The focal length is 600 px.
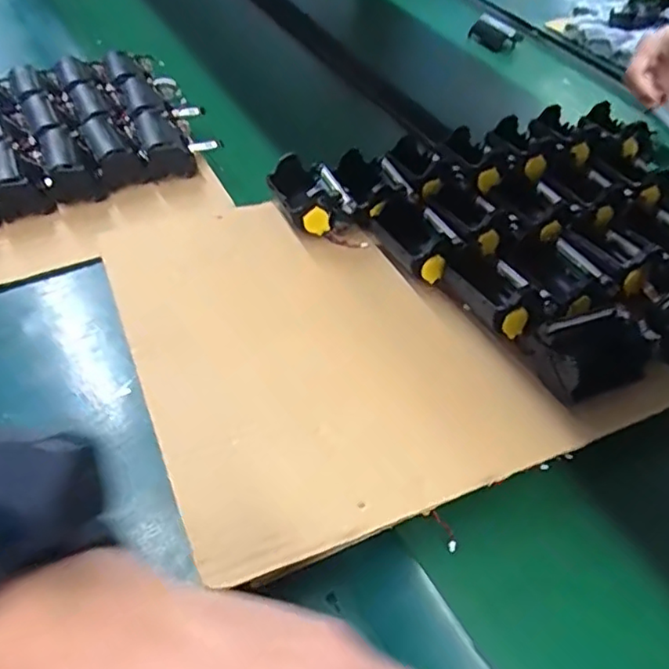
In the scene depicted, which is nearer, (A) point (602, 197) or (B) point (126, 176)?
(A) point (602, 197)

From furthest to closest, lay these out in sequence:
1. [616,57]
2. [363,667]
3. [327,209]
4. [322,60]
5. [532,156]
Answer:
1. [322,60]
2. [616,57]
3. [532,156]
4. [327,209]
5. [363,667]

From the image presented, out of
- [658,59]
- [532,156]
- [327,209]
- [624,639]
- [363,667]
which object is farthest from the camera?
[658,59]

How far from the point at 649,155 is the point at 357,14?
76.0cm

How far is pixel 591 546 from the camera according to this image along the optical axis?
0.406 meters

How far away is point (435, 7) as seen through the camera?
1.039 m

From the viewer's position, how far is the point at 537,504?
412mm

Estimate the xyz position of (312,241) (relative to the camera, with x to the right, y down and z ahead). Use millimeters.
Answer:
(-18, -73, 474)

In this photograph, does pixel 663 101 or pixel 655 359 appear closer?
pixel 655 359

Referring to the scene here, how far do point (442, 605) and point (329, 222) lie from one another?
282 millimetres

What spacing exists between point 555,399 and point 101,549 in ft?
0.949

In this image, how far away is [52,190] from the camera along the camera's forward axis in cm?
53.8

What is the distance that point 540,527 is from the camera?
0.405m

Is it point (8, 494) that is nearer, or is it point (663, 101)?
point (8, 494)

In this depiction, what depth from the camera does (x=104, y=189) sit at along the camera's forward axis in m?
0.560

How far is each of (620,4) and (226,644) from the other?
1.062 metres

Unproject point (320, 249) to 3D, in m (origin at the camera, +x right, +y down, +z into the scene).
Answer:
(-0.011, -0.067, 0.473)

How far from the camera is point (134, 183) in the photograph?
57.4cm

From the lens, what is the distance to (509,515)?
40.4 centimetres

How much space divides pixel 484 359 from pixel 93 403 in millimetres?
278

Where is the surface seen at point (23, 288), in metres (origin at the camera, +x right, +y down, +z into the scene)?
(-0.256, -0.038, 0.496)

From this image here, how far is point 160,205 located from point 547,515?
422 millimetres

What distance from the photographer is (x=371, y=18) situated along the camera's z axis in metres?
1.111
